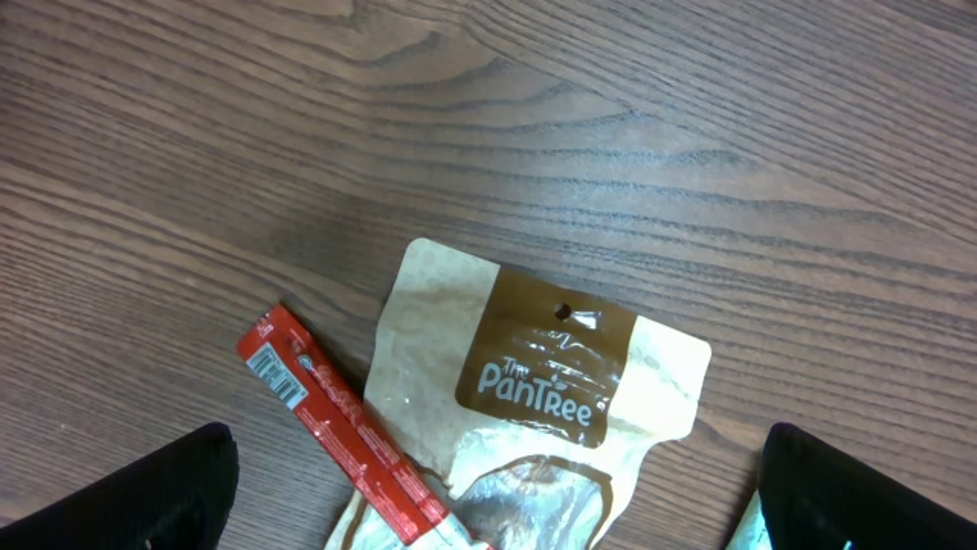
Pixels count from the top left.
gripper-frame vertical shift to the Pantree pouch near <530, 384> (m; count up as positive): -0.067
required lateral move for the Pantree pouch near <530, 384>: right
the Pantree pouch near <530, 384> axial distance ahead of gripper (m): 0.106
